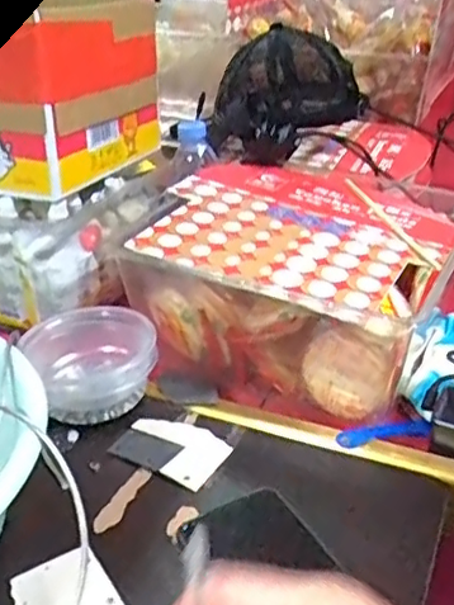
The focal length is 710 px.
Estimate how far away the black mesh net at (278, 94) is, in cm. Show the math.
Edges: (209, 146), (349, 61)
Actual size ≈ 20.3 cm
Apparent size = √((349 - 209)² + (146 - 61)²) = 164 px
Distance = focal length × actual size / apparent size = 710 × 20.3 / 164 = 87.9 cm
